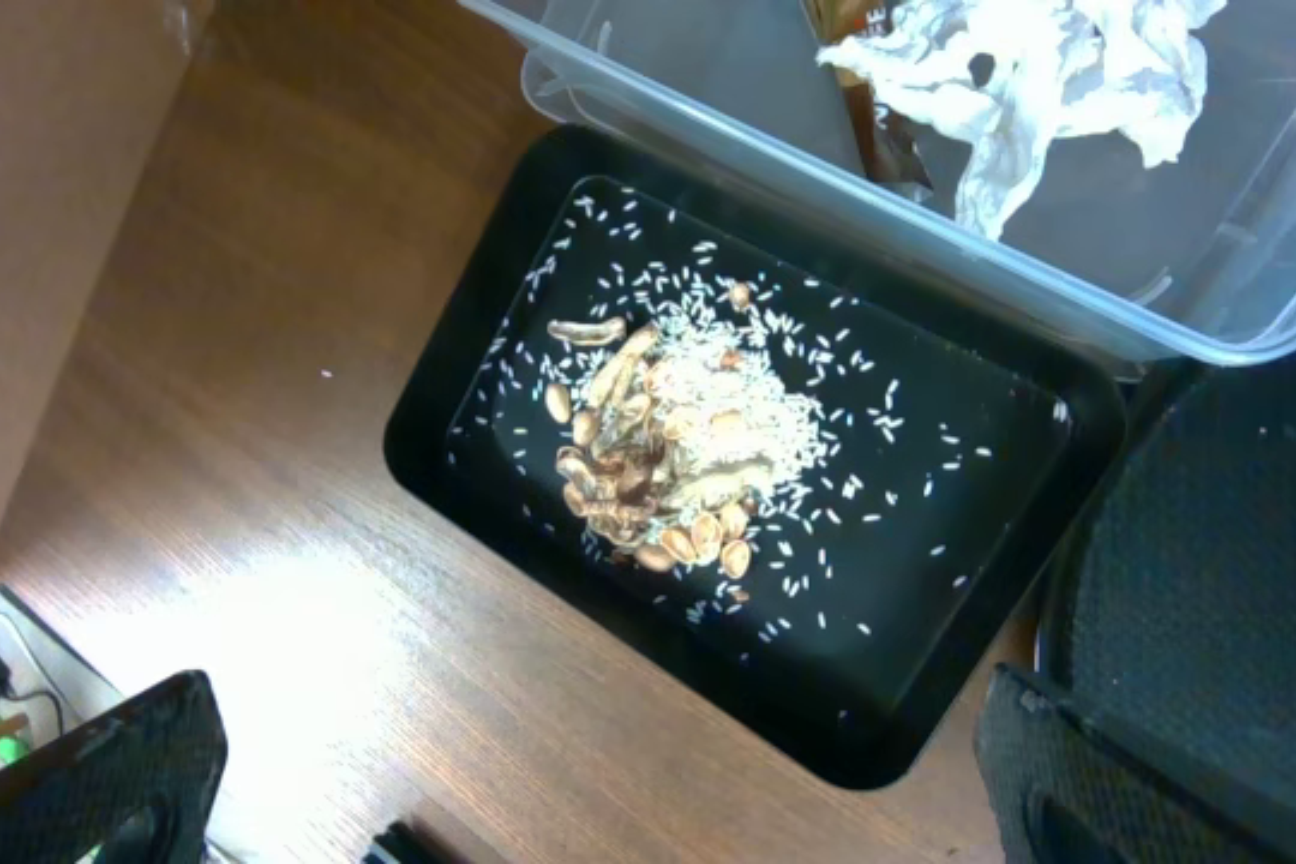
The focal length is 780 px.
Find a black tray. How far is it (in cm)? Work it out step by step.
Location: (841, 687)
Endpoints: (476, 257), (1011, 606)
Apparent size = √((1011 − 476)² + (606 − 257)²) = 639 px
Real size ≈ 28.0 cm
Depth = focal length × real size / apparent size = 780 × 28.0 / 639 = 34.2 cm
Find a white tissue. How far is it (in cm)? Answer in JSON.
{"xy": [1098, 58], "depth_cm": 27.9}
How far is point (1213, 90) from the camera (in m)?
0.301
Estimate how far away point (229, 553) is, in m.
0.463
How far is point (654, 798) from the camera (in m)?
0.372
